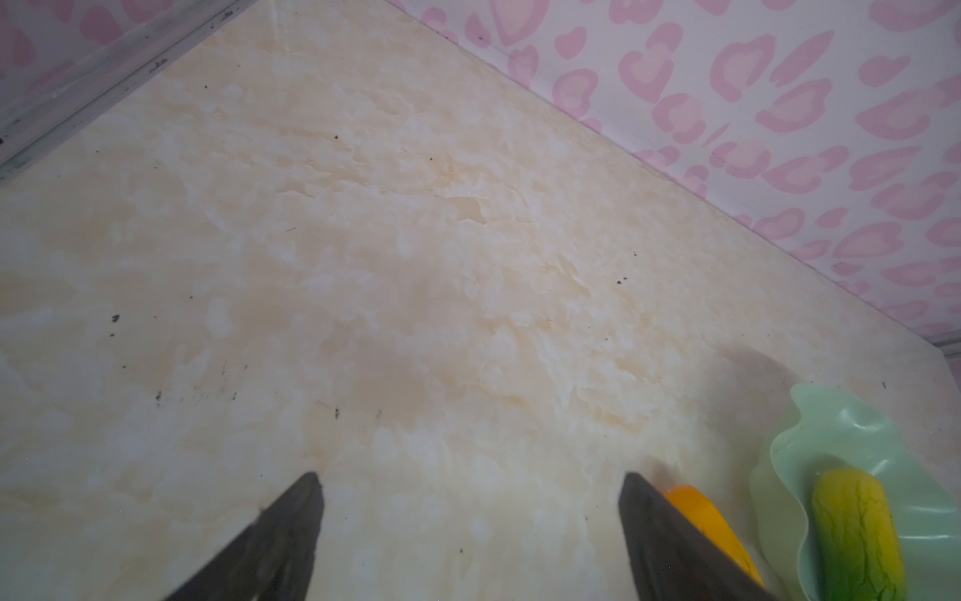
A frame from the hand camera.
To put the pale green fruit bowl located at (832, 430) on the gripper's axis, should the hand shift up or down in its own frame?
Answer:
In the gripper frame, pointing straight at the pale green fruit bowl located at (832, 430) requires the gripper to move down.
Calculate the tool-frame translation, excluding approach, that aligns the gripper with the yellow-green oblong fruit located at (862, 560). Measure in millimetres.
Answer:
In the tool frame, pointing the fingers straight at the yellow-green oblong fruit located at (862, 560) calls for a shift of 320 millimetres to the right and 211 millimetres down.
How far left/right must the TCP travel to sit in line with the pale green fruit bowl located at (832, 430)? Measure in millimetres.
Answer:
From here, 354 millimetres to the right.
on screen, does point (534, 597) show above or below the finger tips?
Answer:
Point (534, 597) appears below the finger tips in the shot.
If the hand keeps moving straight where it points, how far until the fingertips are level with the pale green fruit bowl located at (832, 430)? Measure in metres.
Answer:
The pale green fruit bowl located at (832, 430) is 0.17 metres ahead.
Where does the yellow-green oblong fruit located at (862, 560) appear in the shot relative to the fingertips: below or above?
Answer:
The yellow-green oblong fruit located at (862, 560) appears below the fingertips in the shot.
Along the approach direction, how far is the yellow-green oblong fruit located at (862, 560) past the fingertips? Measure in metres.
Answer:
About 0.09 metres along the axis.
